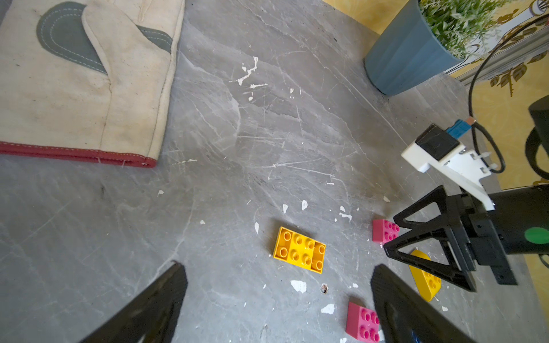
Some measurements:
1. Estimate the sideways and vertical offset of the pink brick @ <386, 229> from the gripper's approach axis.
16.5 cm right, 12.2 cm down
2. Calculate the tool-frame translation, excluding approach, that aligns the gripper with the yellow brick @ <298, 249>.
2.5 cm right, 8.8 cm down
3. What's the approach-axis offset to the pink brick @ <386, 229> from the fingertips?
15.5 cm
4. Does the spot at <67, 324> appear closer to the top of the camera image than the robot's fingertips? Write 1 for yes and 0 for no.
0
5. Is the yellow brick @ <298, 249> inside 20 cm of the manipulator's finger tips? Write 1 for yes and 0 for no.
1
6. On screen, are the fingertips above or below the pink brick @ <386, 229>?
below
